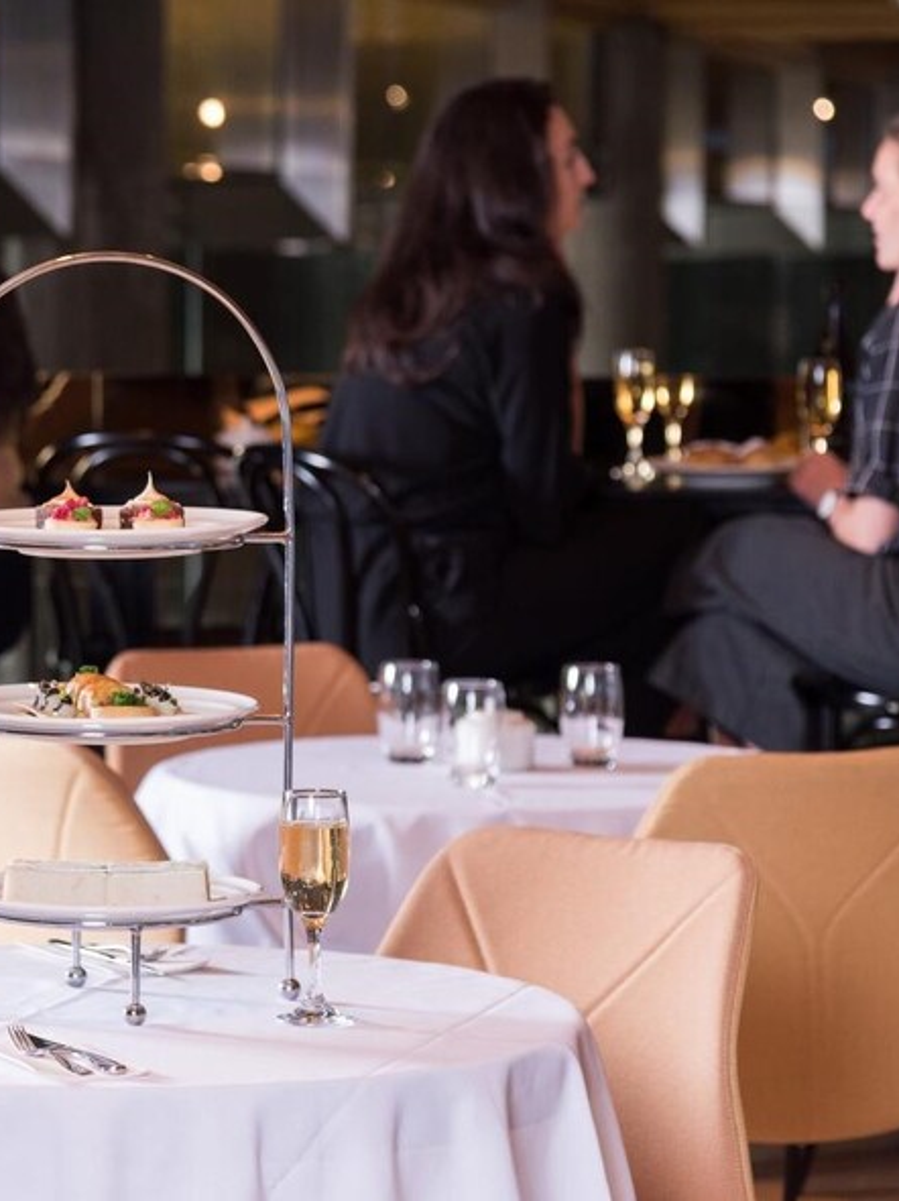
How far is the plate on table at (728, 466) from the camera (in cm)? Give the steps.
Edge pixels: (656, 467), (798, 459)
True span ≈ 24.2 cm
Span in pixels = sqrt((798 - 656)^2 + (467 - 459)^2) = 142 px
Focal length ≈ 5000 px
Distance from the camera = focal length * true span / span in pixels = 5000 * 24.2 / 142 = 852.1 cm
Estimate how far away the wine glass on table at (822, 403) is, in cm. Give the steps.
Edge pixels: (819, 354), (822, 451)
True span ≈ 16.6 cm
Span in pixels = sqrt((822 - 819)^2 + (451 - 354)^2) = 97 px
Distance from the camera = focal length * true span / span in pixels = 5000 * 16.6 / 97 = 855.7 cm
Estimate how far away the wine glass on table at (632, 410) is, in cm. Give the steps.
Edge pixels: (634, 348), (634, 489)
True span ≈ 24.5 cm
Span in pixels = 489 - 348 = 141 px
Distance from the camera = focal length * true span / span in pixels = 5000 * 24.5 / 141 = 868.8 cm
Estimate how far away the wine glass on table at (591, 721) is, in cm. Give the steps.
Edge pixels: (591, 661), (591, 768)
True span ≈ 13.3 cm
Span in pixels = 768 - 661 = 107 px
Distance from the camera = focal length * true span / span in pixels = 5000 * 13.3 / 107 = 621.5 cm
